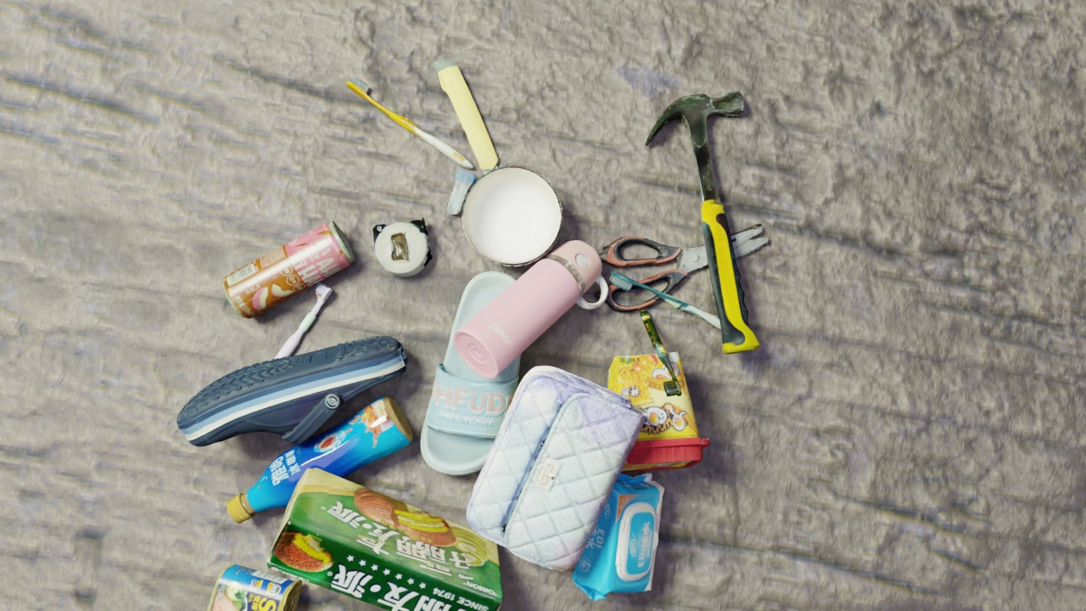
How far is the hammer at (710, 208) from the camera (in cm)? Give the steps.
Opposite edges: (709, 96), (723, 351)
Physical size across the view ≈ 30.9 cm
Size in pixels = sqrt((723 - 709)^2 + (351 - 96)^2) = 255 px
Focal length ≈ 780 px
Distance = focal length * physical size / size in pixels = 780 * 30.9 / 255 = 94.5 cm
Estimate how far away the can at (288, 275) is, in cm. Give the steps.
Opposite edges: (229, 302), (347, 239)
Physical size across the view ≈ 15.8 cm
Size in pixels = sqrt((347 - 229)^2 + (302 - 239)^2) = 134 px
Distance = focal length * physical size / size in pixels = 780 * 15.8 / 134 = 92.0 cm
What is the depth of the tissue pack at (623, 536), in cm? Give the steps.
Opposite edges: (622, 474), (603, 599)
Physical size across the view ≈ 14.3 cm
Size in pixels = sqrt((622 - 603)^2 + (599 - 474)^2) = 126 px
Distance = focal length * physical size / size in pixels = 780 * 14.3 / 126 = 88.5 cm
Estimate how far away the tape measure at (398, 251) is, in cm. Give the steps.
Opposite edges: (374, 249), (430, 249)
Physical size across the view ≈ 6.7 cm
Size in pixels = 430 - 374 = 56 px
Distance = focal length * physical size / size in pixels = 780 * 6.7 / 56 = 93.3 cm
